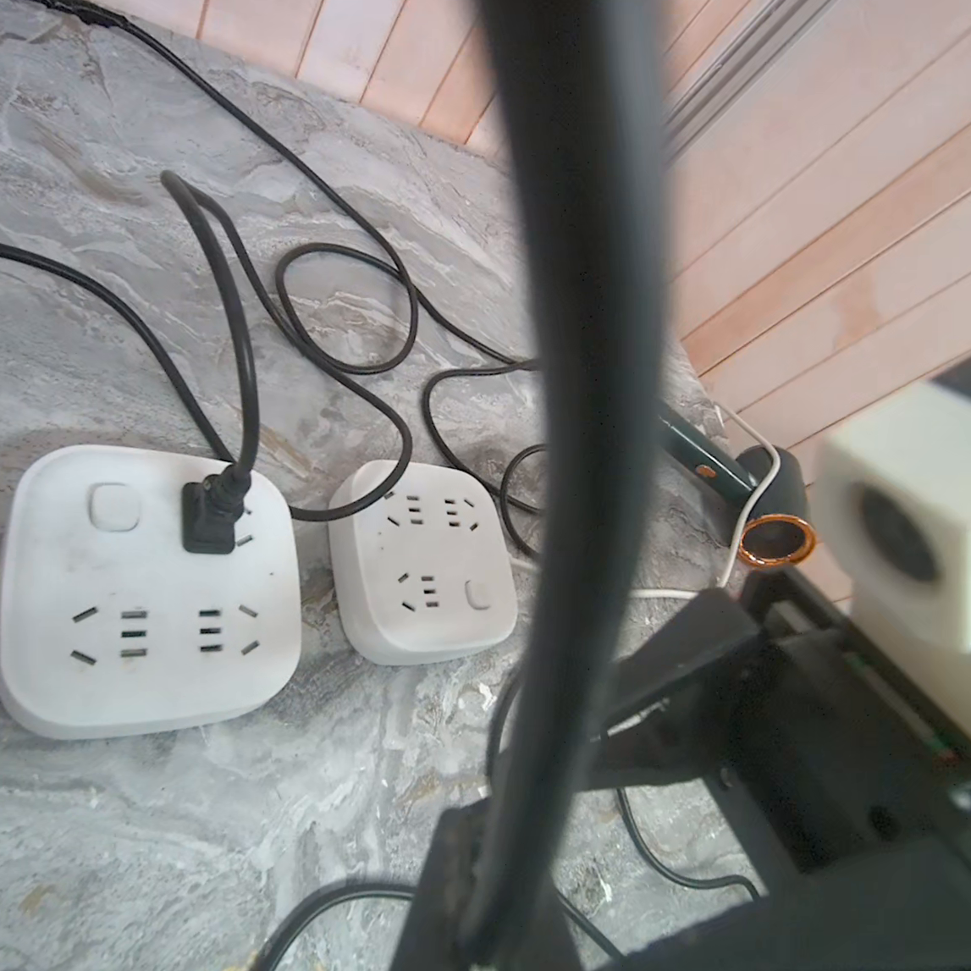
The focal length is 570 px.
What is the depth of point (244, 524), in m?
0.234
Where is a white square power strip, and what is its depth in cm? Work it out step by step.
Pixel: (146, 637)
Endpoints: (143, 732), (158, 452)
Apparent size = √((158 − 143)² + (732 − 452)²) = 280 px
True size ≈ 9.7 cm
Distance = focal length × true size ÷ apparent size = 570 × 9.7 ÷ 280 = 19.7 cm
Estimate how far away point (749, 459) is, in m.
0.594
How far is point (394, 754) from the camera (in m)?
0.268
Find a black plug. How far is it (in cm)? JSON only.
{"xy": [213, 500], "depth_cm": 20.5}
